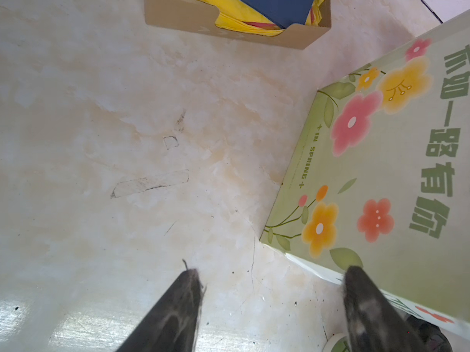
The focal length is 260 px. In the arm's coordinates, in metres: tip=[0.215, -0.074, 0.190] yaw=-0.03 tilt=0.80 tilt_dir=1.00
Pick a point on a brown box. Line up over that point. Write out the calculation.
Brown box: at (177, 12)
Where the gripper would land: (178, 228)
Error right in the image ~ -0.018 m
Error up in the image ~ 0.194 m
Image right, in the arm's axes = (cos(yaw), sin(yaw)) = (cos(-0.03), sin(-0.03)) = (1.000, -0.030)
Image up, in the arm's axes = (-sin(yaw), cos(yaw)) = (0.030, 1.000)
Move = error right * image right + error up * image up = -0.018 * (1.000, -0.030) + 0.194 * (0.030, 1.000) = (-0.012, 0.195) m
Goal = tip + move = (0.215, -0.074) + (-0.012, 0.195) = (0.203, 0.121) m
Length of the move = sqrt((-0.012)**2 + 0.195**2) = 0.195 m
Lined up already (within 0.02 m)? 0.195 >= 0.02, so no
